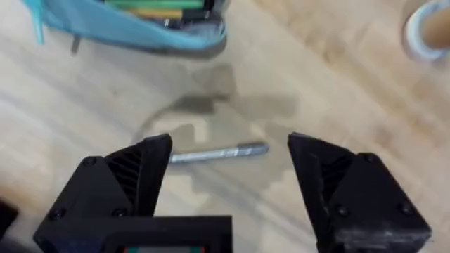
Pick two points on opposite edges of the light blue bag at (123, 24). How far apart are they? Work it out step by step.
Real size ≈ 21.7 cm
Opposite edges: (33, 19), (226, 30)
Size in pixels = √((226 − 33)² + (30 − 19)²) = 193 px
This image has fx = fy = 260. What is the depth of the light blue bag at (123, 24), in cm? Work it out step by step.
Distance from the camera = focal length × real size ÷ size in pixels = 260 × 21.7 ÷ 193 = 29.2 cm
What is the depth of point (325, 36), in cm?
36.8
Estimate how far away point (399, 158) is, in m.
0.41
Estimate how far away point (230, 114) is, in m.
0.36
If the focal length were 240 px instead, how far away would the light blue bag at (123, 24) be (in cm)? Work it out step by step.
Distance from the camera = focal length × real size ÷ size in pixels = 240 × 21.7 ÷ 193 = 27.0 cm
